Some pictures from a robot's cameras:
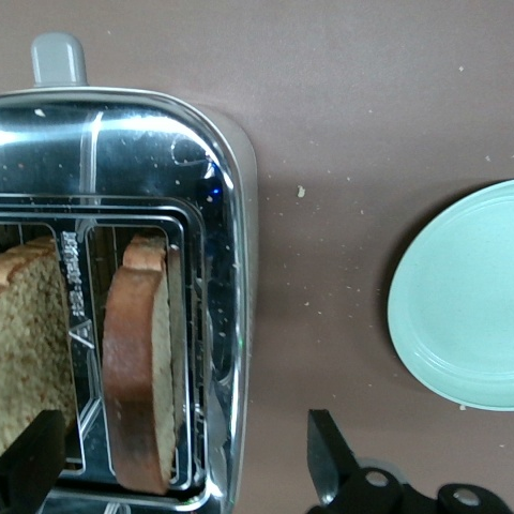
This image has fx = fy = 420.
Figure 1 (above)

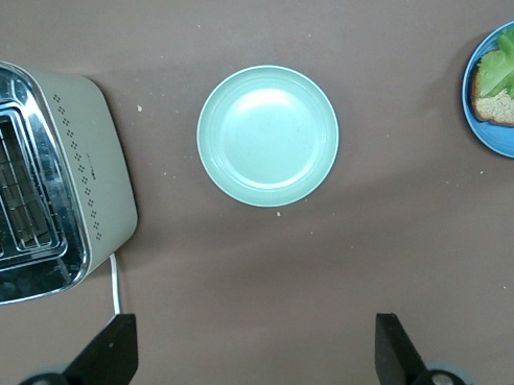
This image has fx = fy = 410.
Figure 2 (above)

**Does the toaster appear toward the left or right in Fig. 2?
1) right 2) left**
2) left

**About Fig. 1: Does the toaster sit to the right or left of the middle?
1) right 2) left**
2) left

